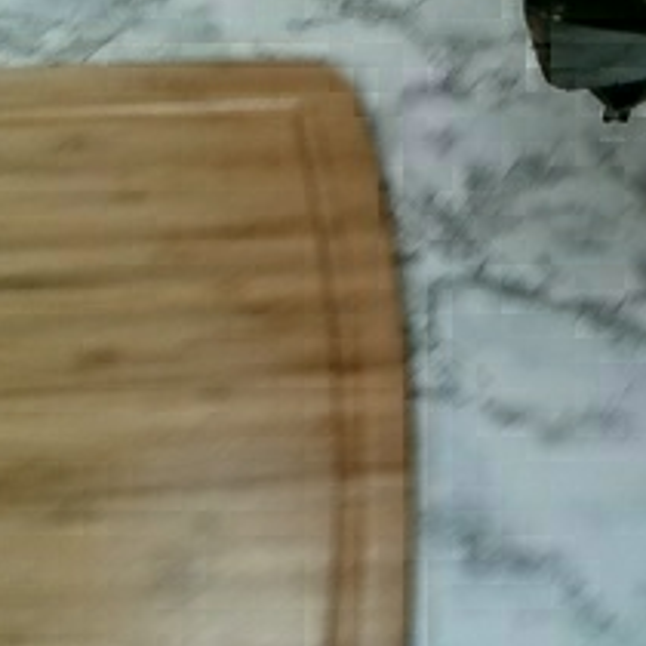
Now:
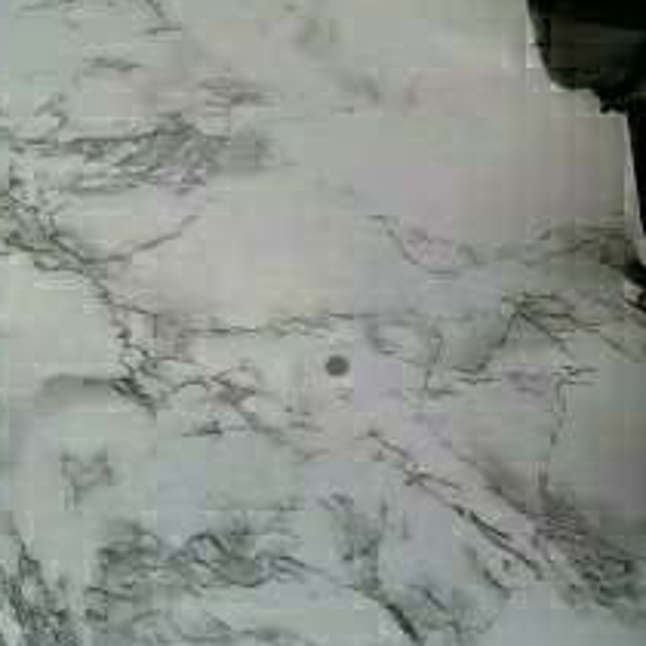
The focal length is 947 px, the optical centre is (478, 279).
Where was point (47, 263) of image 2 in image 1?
[371, 20]
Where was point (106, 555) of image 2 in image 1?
[469, 180]
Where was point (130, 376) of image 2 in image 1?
[447, 81]
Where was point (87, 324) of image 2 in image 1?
[410, 54]
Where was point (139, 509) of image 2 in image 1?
[479, 154]
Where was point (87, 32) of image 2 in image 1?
out of view
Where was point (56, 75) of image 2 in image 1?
out of view
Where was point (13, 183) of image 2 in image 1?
out of view
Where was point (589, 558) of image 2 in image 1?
out of view
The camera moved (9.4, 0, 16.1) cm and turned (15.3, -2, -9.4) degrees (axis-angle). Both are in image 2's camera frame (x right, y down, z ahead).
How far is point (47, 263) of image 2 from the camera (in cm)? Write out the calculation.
In image 1: (371, 20)
Lens distortion: small
With the camera's turn undone = (371, 20) rotated by (-15.3, 2, 9.4) degrees = (429, 268)
Disparity in x = 429 - 47 = 382 px
Pixels from centre = 429 - 478 = -49 px
Depth = (focal length · move right - pixels from centre · move ahead) / disparity = (947 · 9.4 - (-49) · 16.1) / 382 = (8901.8 - (-788.9)) / 382 = 9690.7 / 382 = 25.4 cm
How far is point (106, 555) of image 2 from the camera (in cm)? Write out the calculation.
In image 1: (469, 180)
Lens distortion: small
With the camera's turn undone = (469, 180) rotated by (-15.3, 2, 9.4) degrees = (498, 436)
Disparity in x = 498 - 106 = 392 px
Pixels from centre = 498 - 478 = 20 px
Depth = (focal length · move right - pixels from centre · move ahead) / disparity = (947 · 9.4 - 20 · 16.1) / 392 = (8901.8 - 322) / 392 = 8579.8 / 392 = 21.9 cm
